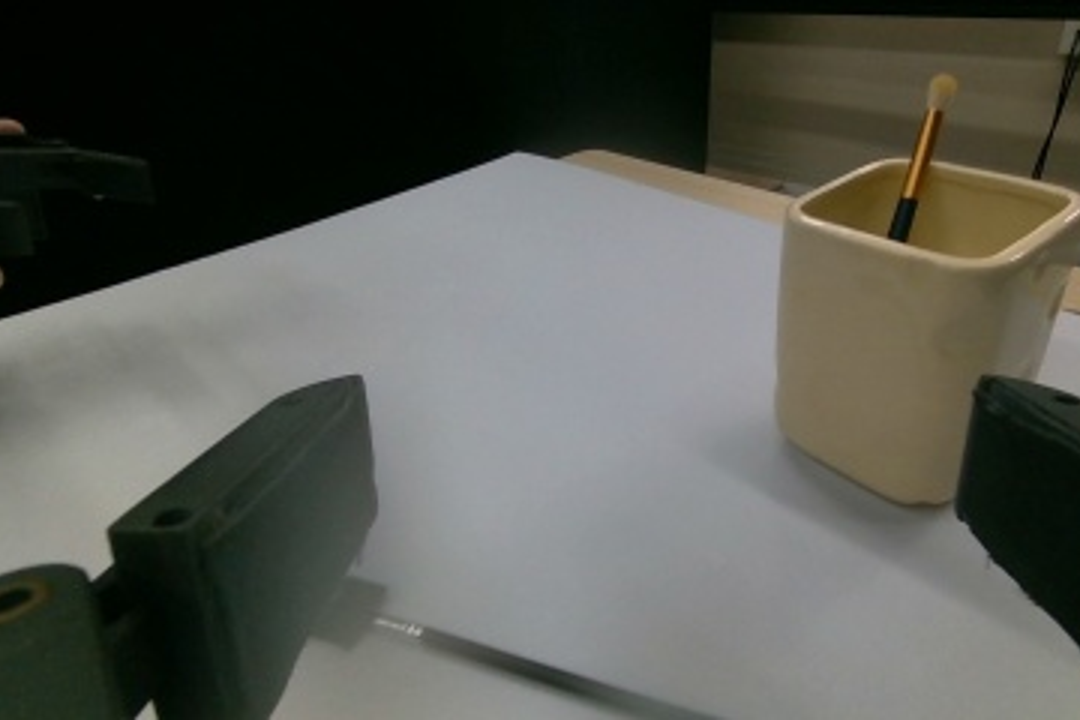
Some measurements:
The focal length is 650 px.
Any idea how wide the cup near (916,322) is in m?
Roughly 0.098 meters.
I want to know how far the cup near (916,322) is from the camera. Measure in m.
Roughly 0.209 meters.
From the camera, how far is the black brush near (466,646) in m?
Roughly 0.225 meters.
